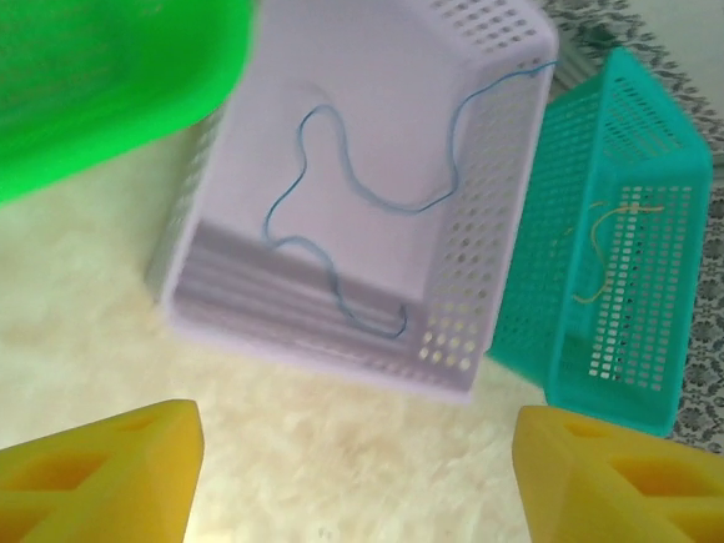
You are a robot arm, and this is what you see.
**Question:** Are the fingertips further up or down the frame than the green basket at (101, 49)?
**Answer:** down

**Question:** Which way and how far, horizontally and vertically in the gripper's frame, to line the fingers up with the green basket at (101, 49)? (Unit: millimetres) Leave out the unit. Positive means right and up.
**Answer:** -155, 51

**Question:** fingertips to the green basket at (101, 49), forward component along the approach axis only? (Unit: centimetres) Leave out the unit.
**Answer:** 24.4

